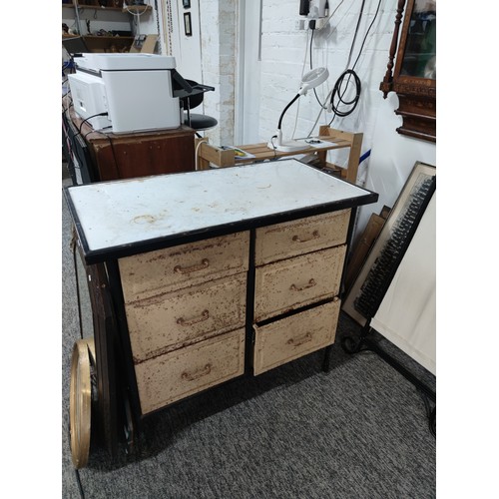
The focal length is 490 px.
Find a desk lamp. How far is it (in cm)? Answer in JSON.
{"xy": [305, 86], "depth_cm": 201.0}
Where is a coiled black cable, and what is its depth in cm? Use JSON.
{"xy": [341, 94], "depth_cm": 238.7}
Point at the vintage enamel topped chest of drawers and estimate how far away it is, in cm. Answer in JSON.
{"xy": [212, 273], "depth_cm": 146.2}
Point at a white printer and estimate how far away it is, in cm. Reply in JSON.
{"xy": [127, 92], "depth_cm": 187.7}
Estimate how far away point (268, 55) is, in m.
2.832
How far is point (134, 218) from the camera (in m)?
1.388
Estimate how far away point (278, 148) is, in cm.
203.6
